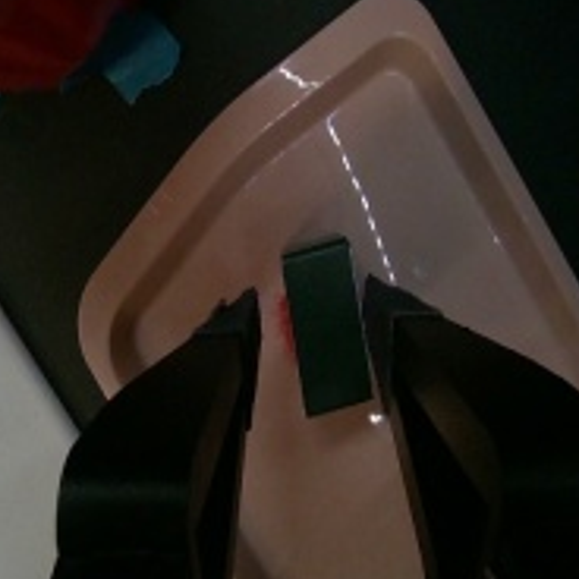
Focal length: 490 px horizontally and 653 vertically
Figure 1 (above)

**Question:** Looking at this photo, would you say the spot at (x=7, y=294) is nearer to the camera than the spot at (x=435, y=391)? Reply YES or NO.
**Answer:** NO.

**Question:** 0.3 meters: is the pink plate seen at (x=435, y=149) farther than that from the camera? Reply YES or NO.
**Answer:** NO.

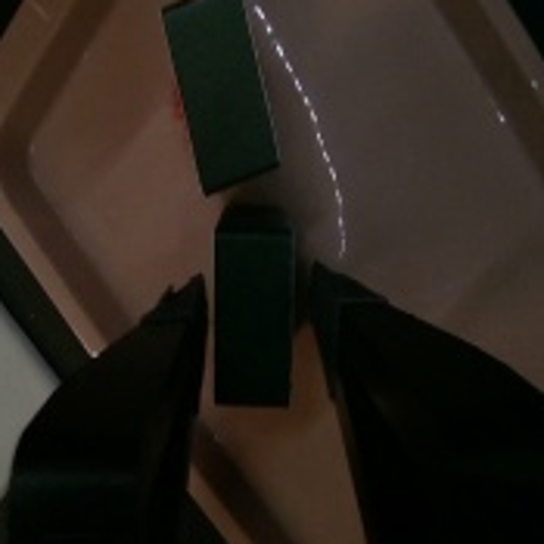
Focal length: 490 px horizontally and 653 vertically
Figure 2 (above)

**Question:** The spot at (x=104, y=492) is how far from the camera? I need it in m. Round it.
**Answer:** 0.07 meters.

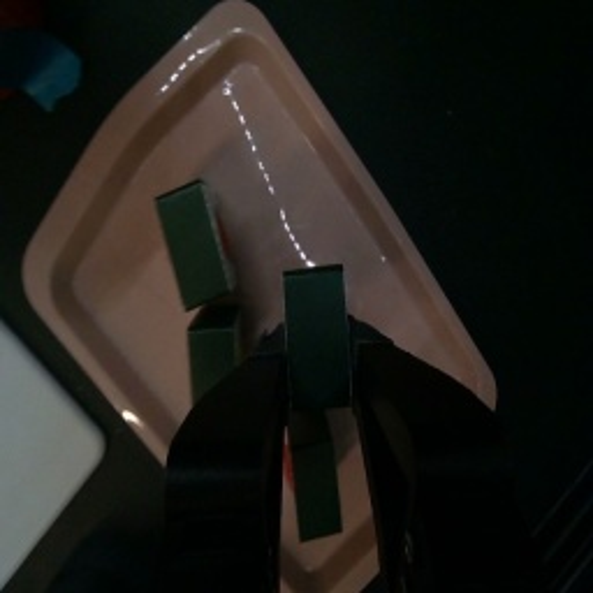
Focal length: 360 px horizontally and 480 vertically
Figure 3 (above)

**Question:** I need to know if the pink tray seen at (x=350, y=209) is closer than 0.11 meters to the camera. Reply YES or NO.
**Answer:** NO.

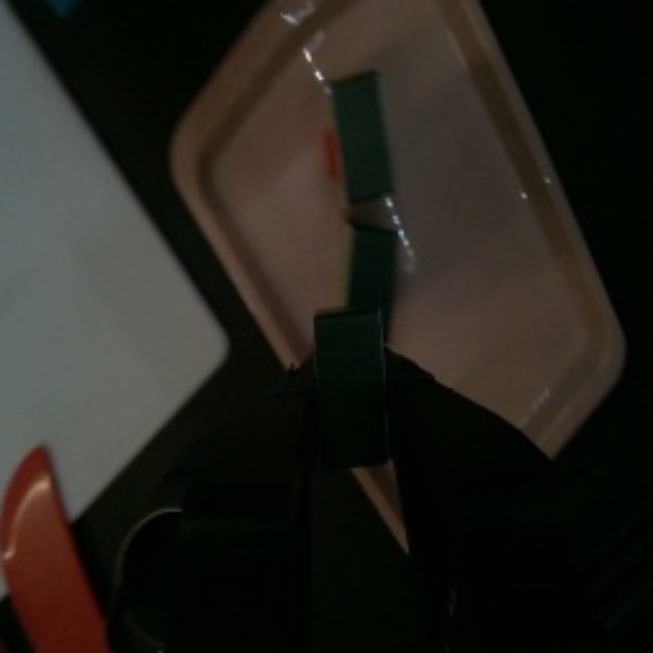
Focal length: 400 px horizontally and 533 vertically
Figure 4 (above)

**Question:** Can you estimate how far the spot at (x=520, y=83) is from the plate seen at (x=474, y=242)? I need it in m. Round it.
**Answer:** 0.06 meters.

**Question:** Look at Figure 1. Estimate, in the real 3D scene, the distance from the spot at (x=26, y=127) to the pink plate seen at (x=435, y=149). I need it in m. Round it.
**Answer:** 0.14 meters.

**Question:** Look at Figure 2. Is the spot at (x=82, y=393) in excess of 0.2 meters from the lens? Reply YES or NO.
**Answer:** NO.

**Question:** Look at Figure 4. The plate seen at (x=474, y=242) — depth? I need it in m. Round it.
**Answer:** 0.20 meters.

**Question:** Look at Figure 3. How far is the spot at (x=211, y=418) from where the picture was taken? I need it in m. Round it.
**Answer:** 0.08 meters.

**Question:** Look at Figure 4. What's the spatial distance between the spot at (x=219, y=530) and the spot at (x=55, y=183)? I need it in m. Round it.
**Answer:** 0.17 meters.

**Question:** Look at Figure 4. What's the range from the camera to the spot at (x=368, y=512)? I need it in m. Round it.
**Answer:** 0.22 meters.

